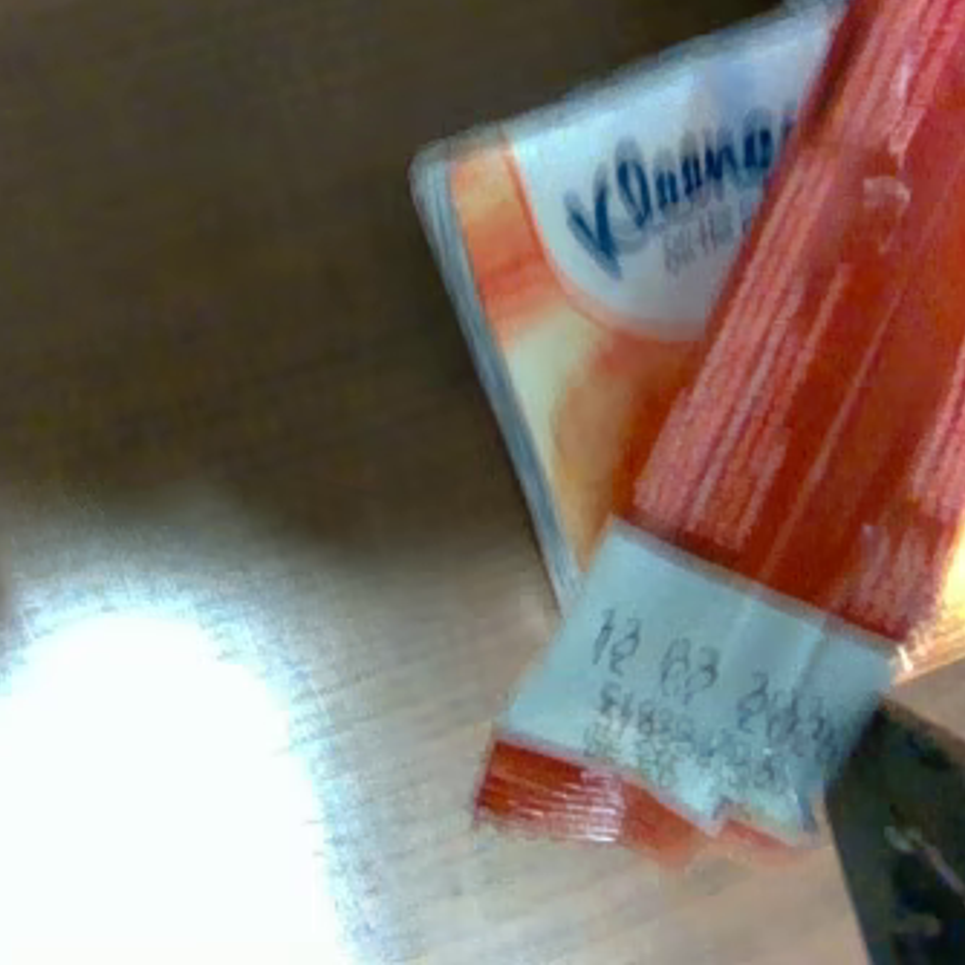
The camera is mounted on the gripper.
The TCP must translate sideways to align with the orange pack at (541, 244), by 0.7 inches right.
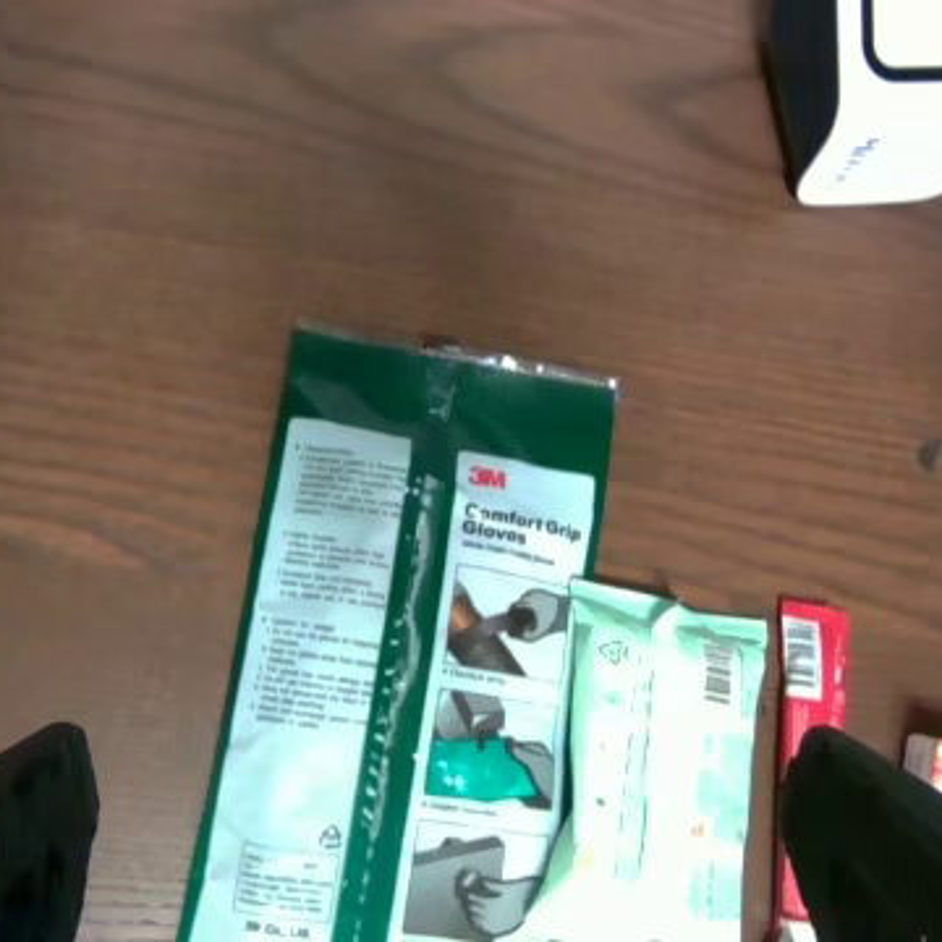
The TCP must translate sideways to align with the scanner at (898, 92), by 7.7 inches right.
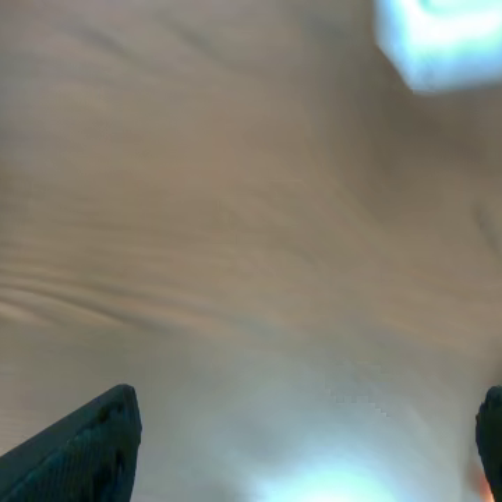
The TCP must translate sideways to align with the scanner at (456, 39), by 4.4 inches right.
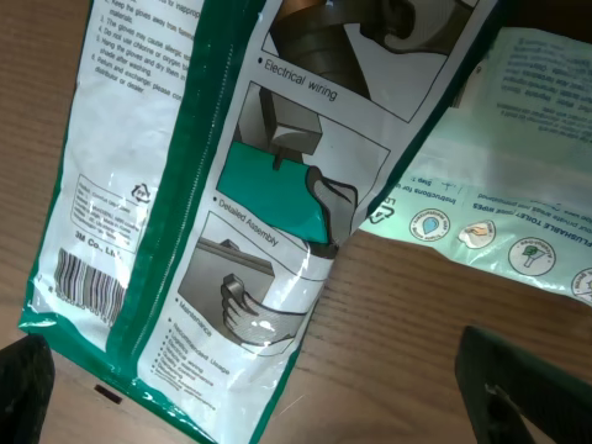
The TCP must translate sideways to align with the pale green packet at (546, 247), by 3.9 inches right.
